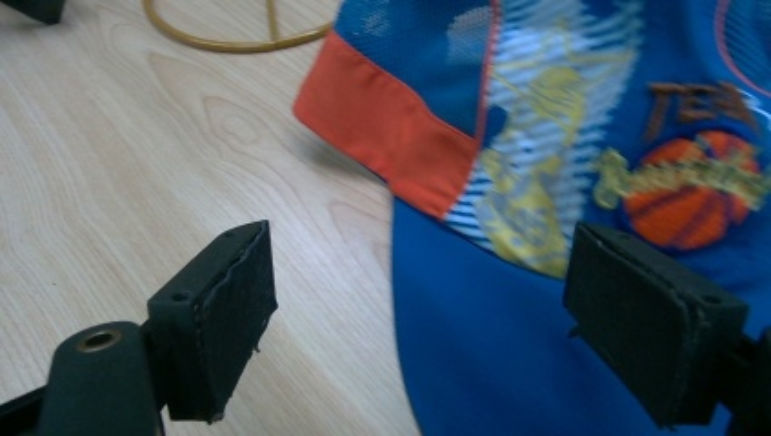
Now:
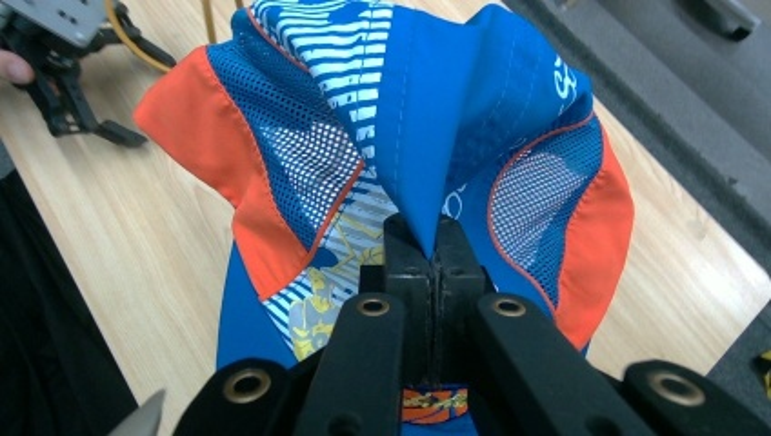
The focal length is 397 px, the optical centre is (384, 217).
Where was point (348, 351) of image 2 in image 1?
on the gripper
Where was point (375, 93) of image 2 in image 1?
out of view
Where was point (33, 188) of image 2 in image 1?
out of view
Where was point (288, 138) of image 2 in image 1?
out of view
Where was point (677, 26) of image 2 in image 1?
out of view
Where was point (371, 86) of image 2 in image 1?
out of view
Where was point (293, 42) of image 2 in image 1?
out of view
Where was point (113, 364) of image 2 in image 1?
out of view
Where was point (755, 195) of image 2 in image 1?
out of view
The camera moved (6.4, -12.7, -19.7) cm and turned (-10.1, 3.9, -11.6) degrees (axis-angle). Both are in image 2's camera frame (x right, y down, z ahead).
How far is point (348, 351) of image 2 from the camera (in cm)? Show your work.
In image 1: it moves with the camera, so can't triangulate
Estimated depth ≈ 6.0 cm
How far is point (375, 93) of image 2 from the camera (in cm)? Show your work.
In image 1: out of view, so can't triangulate
Estimated depth ≈ 9.5 cm
